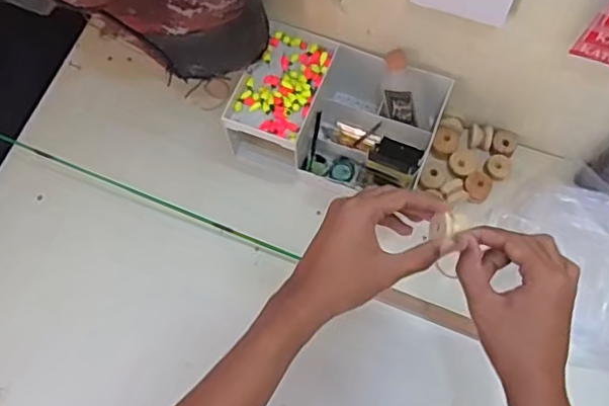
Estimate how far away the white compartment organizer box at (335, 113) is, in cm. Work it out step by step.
Opposite edges: (236, 84), (430, 147)
Actual size ≈ 25.1 cm
Size in pixels = √((430 − 236)² + (147 − 84)²) = 204 px
Focal length ≈ 590 px
Distance = focal length × actual size / size in pixels = 590 × 25.1 / 204 = 72.6 cm
